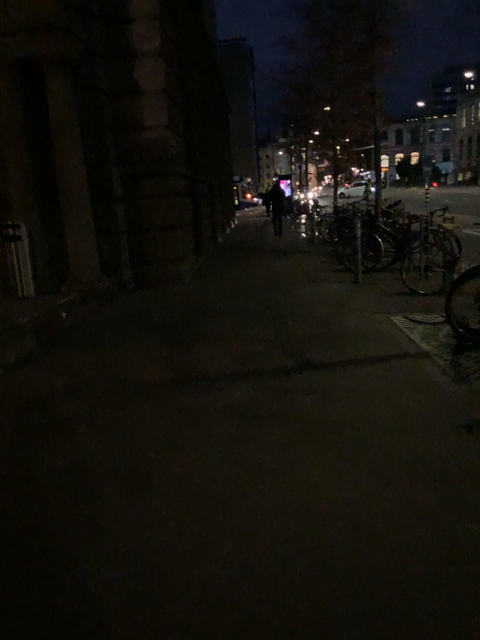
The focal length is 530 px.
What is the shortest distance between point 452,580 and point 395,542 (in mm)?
269

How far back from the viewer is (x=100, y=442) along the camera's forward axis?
319cm

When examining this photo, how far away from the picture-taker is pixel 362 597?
1.90 meters

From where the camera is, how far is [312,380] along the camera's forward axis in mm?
4078

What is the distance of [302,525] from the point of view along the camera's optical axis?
2.32m

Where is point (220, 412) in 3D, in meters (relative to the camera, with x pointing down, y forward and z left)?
(0.67, 3.57, 0.13)

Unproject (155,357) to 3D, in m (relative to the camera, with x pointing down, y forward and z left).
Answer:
(0.40, 4.78, 0.76)

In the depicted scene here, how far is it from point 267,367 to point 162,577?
2.48 m

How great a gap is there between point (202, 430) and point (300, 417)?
64 cm

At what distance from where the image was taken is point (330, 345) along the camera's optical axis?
4.90 m

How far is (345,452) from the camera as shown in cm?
294

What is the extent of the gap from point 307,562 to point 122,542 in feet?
2.58

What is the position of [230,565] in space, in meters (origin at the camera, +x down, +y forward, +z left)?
(0.99, 2.09, 0.04)

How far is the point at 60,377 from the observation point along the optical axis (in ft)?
14.5

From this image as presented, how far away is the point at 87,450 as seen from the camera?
310cm

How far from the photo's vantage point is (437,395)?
145 inches

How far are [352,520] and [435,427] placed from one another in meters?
1.11
